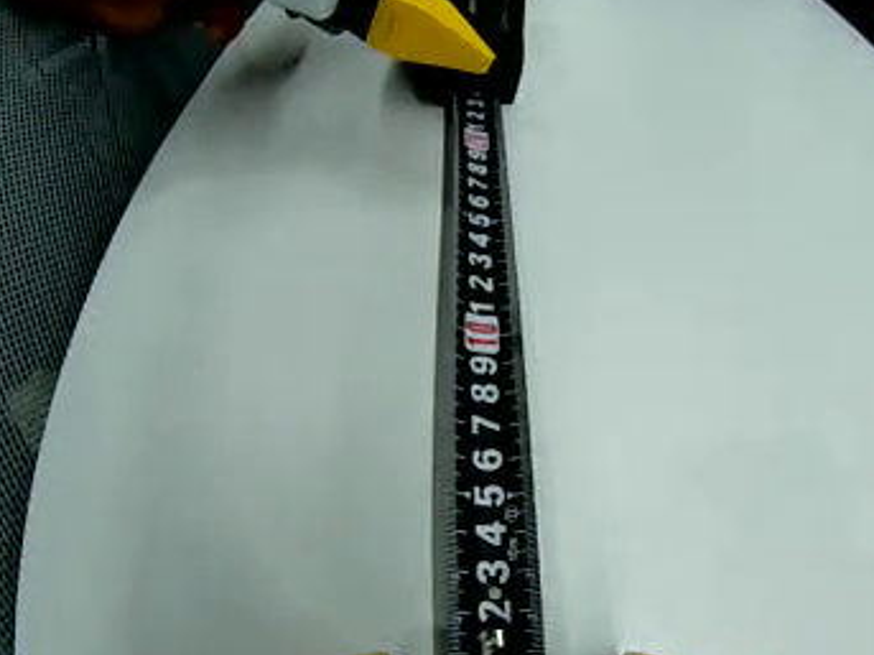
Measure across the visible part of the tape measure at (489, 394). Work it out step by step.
Physical span: about 2.3 cm
Edges: (442, 397), (524, 392)
Apparent span = sqrt((524 - 442)^2 + (397 - 392)^2) = 82 px
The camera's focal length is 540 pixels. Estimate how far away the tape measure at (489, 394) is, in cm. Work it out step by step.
Distance from the camera = focal length * physical span / apparent span = 540 * 2.3 / 82 = 15.1 cm
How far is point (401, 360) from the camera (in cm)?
16.7
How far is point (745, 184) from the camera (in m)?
0.206
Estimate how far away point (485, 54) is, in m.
0.179
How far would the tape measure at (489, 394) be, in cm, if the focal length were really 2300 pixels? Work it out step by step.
Distance from the camera = focal length * physical span / apparent span = 2300 * 2.3 / 82 = 64.5 cm
